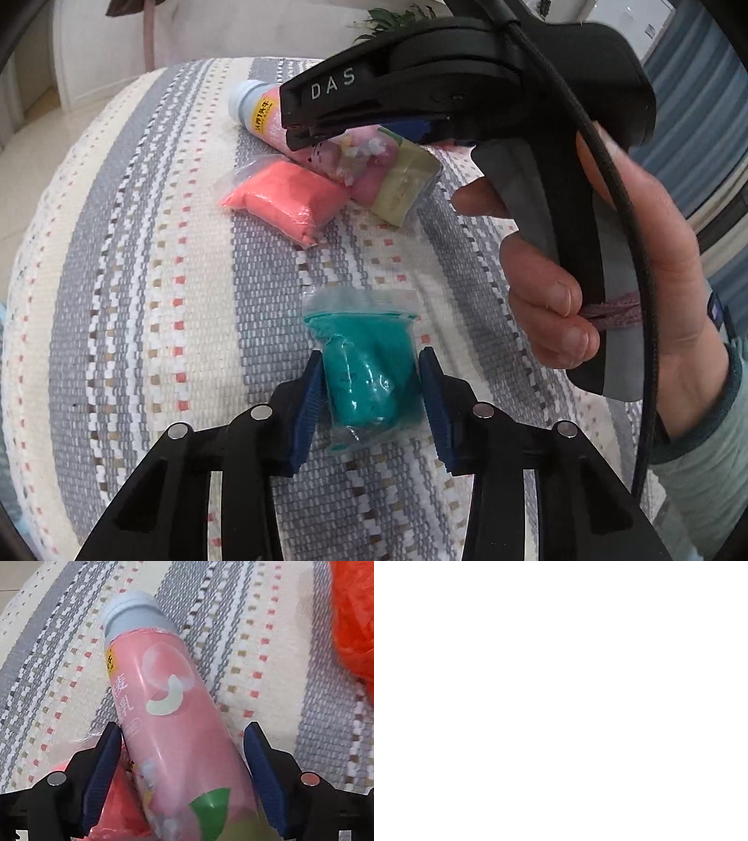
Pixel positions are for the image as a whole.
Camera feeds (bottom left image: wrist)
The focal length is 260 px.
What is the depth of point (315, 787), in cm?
6.8
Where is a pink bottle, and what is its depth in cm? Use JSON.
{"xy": [181, 751], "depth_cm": 9.5}
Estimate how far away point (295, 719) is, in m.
0.137
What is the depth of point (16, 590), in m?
1.005
